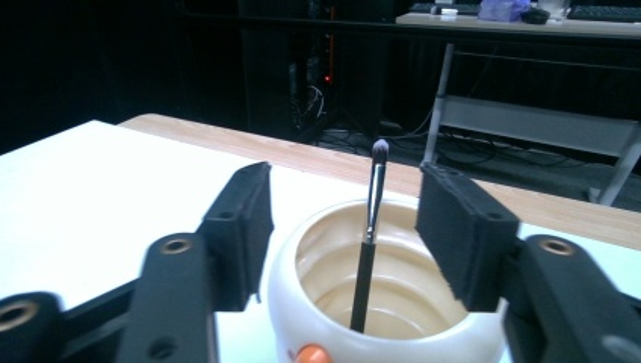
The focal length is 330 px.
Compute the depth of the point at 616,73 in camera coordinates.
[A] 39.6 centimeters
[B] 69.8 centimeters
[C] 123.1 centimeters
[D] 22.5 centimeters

[C]

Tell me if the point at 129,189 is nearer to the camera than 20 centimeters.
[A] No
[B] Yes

[A]

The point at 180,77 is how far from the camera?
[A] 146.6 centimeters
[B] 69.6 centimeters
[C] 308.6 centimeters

[A]

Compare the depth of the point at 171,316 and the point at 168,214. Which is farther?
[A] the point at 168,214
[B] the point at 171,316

[A]

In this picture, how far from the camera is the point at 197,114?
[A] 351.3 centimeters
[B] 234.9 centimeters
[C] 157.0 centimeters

[C]

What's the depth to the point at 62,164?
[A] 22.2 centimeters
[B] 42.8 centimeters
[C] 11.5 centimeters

[B]

